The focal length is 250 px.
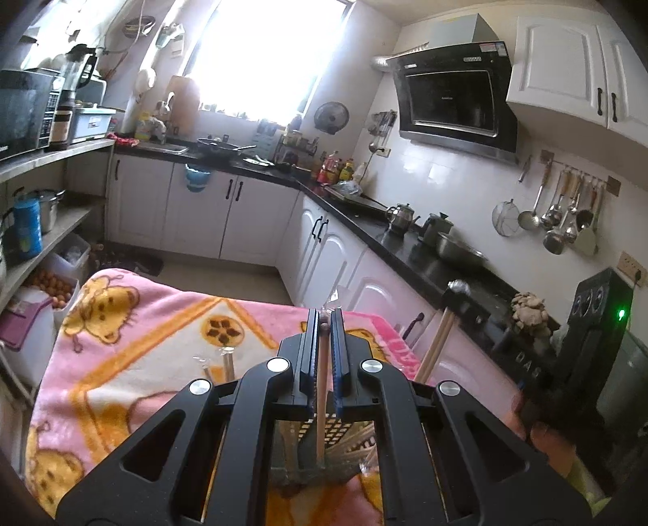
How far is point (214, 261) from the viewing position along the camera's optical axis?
1.61 meters

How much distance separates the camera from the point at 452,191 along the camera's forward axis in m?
1.20

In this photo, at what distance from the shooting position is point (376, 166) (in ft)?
5.99

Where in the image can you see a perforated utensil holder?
(344,429)

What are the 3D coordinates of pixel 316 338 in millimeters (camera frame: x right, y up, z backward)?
(-3, -33, -99)

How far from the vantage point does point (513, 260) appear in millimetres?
862

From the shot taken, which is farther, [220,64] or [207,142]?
[220,64]

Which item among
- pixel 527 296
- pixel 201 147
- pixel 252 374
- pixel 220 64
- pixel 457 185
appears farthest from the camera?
pixel 220 64

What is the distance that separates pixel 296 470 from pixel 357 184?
1.78 m

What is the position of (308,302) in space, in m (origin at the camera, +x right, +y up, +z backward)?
(-0.082, -0.234, -1.295)

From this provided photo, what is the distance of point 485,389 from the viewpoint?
0.44 meters

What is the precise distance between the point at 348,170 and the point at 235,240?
1.01m

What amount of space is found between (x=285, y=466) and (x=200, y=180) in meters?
1.38

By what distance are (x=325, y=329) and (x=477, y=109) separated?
1.31 meters

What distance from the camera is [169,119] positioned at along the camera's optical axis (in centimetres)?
133.7

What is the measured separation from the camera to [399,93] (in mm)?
1325

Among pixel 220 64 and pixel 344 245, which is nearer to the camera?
pixel 344 245

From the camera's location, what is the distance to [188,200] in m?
1.32
